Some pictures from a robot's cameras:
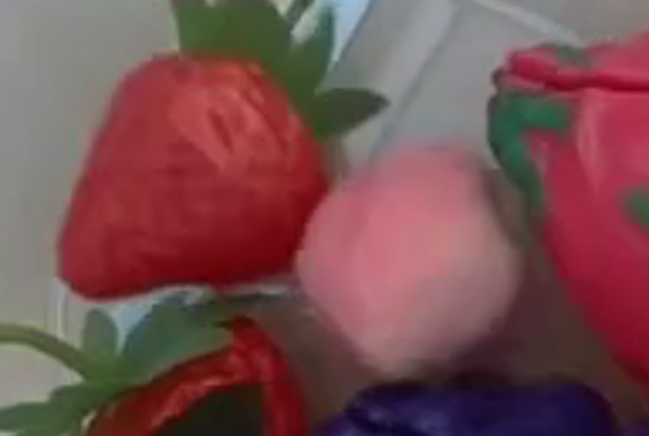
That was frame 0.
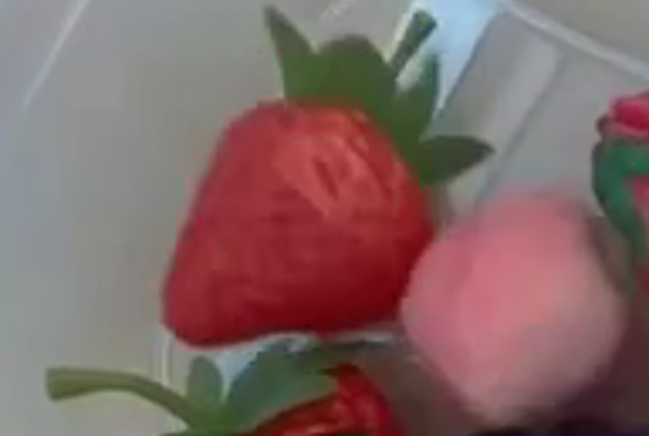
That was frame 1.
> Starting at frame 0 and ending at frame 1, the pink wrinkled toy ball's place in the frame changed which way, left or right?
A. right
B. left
A.
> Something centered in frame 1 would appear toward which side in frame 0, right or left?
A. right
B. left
B.
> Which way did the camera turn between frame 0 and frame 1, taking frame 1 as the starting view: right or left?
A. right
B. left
A.
